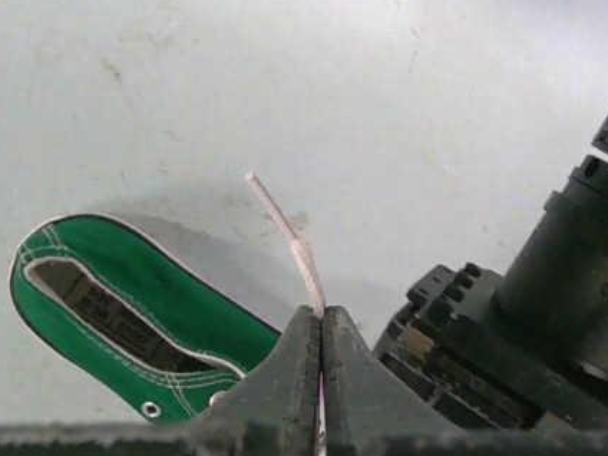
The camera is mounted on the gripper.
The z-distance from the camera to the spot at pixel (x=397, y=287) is 36.6 cm.
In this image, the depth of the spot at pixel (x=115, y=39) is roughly 31.3 cm.
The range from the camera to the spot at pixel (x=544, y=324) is 17.2 cm.
